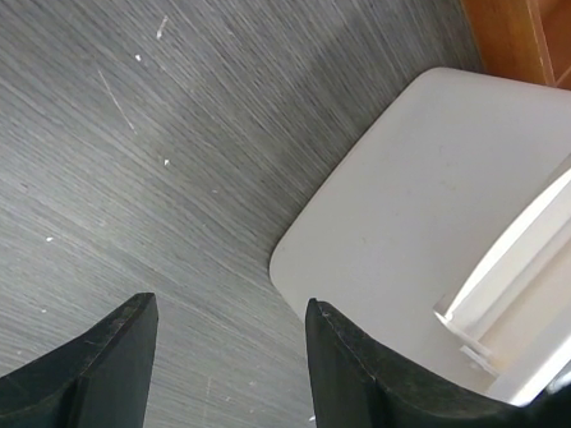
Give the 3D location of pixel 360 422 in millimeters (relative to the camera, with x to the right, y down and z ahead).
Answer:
(13, 35, 83)

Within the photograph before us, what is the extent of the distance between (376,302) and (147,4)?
0.180 metres

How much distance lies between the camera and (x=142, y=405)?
12.0 centimetres

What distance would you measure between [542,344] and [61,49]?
0.749 ft

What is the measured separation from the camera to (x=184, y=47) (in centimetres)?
24.5

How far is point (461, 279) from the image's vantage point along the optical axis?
19.8 cm

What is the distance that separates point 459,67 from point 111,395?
0.329 metres

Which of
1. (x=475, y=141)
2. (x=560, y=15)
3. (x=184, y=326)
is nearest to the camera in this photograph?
(x=475, y=141)

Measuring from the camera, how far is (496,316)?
21.1 centimetres

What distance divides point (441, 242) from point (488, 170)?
1.71 inches

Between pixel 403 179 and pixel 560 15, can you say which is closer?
pixel 403 179

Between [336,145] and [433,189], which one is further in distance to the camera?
[336,145]

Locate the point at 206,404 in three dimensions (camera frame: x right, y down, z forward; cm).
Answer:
(-6.1, 14.7, 37.2)

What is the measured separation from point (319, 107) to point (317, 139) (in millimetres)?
20

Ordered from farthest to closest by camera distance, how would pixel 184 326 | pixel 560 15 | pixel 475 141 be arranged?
pixel 560 15
pixel 184 326
pixel 475 141

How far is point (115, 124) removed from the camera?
24.2 cm

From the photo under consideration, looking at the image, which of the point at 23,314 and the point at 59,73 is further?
the point at 23,314

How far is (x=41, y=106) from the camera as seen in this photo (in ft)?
0.722

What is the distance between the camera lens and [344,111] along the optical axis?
0.317 m

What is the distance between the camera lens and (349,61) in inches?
11.91

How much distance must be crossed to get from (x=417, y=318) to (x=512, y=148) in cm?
9.7

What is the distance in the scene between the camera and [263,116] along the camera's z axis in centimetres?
28.7

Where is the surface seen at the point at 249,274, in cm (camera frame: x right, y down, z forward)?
(-2.4, 4.1, 33.5)
